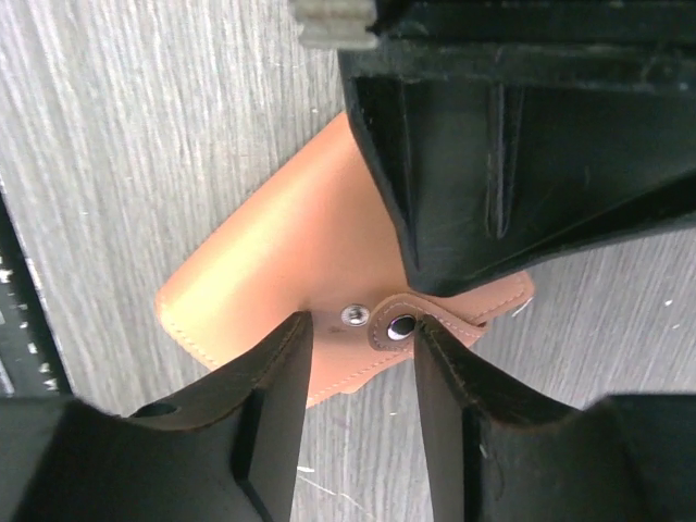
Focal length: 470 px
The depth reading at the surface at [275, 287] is 141 millimeters.
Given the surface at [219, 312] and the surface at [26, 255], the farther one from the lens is the surface at [26, 255].
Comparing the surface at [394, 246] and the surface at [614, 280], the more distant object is the surface at [614, 280].
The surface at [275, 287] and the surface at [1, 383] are 142 millimeters apart.
